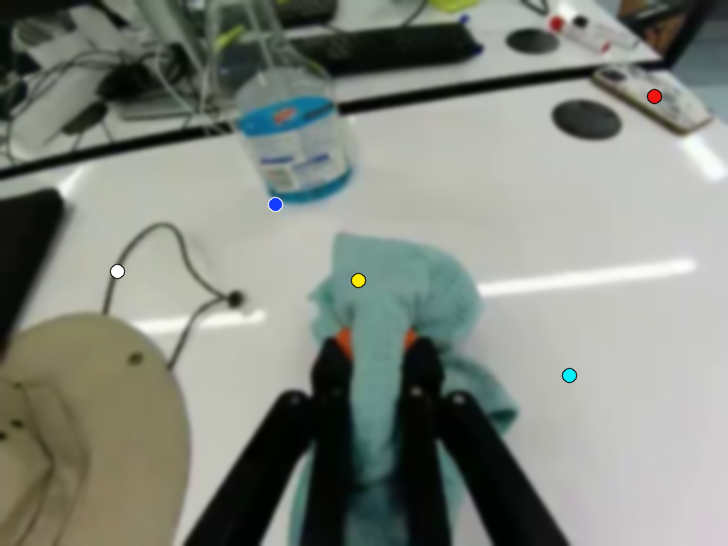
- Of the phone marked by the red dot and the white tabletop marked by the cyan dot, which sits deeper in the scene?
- the phone
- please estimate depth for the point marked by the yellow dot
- 152 mm
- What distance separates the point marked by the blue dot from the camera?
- 348 mm
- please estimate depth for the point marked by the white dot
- 319 mm
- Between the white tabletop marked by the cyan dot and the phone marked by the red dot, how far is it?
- 443 mm
